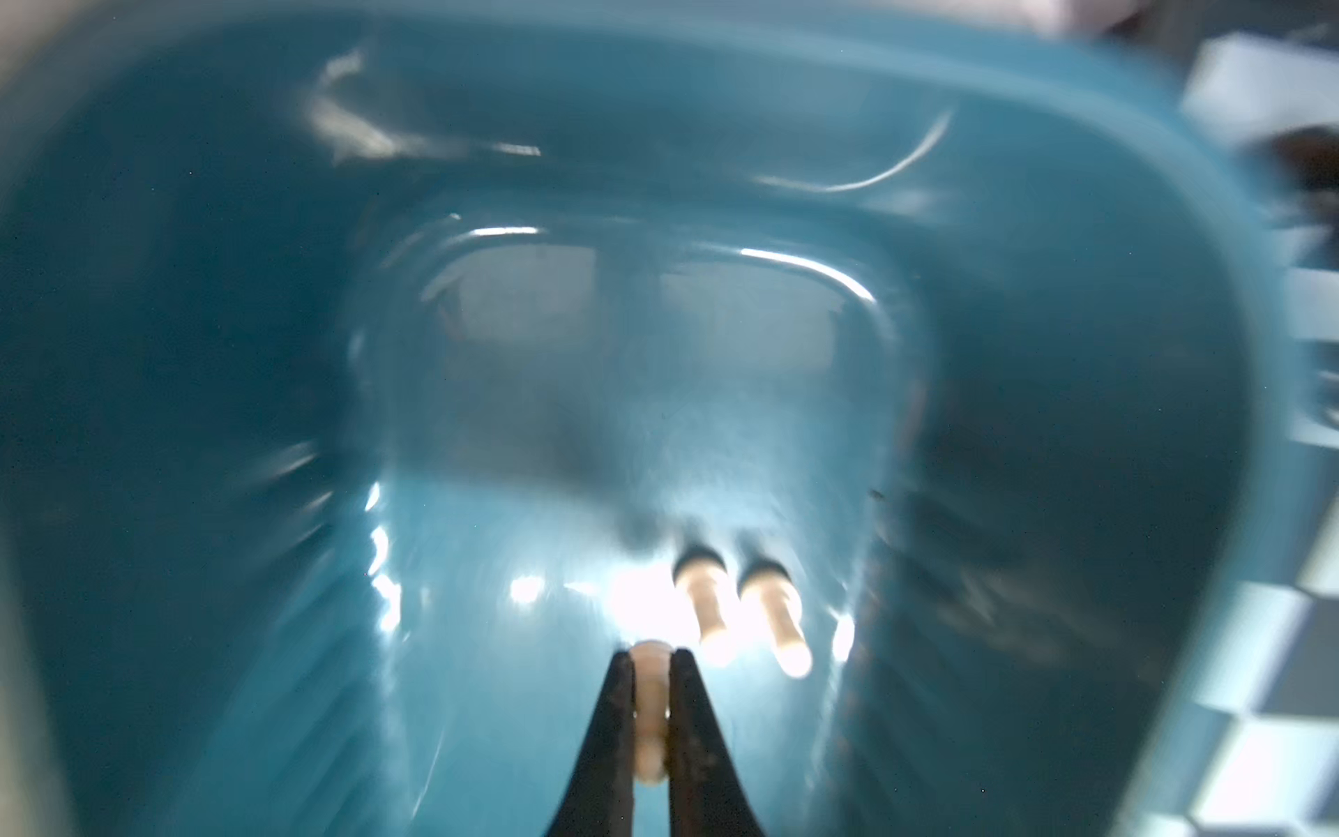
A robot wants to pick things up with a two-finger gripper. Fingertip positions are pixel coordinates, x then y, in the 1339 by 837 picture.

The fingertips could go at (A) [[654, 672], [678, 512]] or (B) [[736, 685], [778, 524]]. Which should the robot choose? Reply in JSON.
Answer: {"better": "B", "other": "slips"}

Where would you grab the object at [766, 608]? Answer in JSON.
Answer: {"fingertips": [[700, 684], [755, 517]]}

